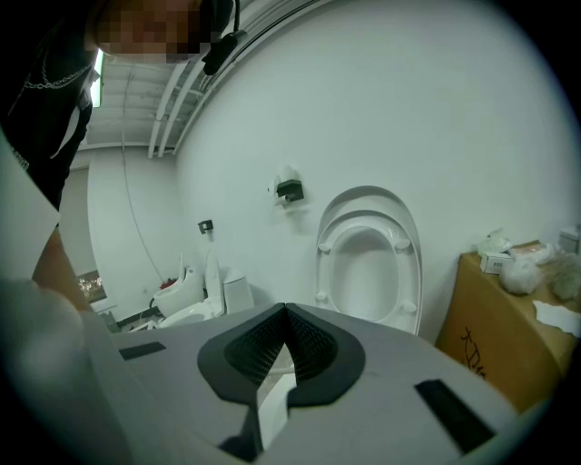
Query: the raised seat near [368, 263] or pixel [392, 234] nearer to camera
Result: Pixel [392, 234].
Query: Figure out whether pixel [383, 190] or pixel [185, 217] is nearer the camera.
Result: Pixel [383, 190].
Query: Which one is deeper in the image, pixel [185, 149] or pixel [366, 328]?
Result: Pixel [185, 149].
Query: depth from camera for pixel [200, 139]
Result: About 128.6cm.
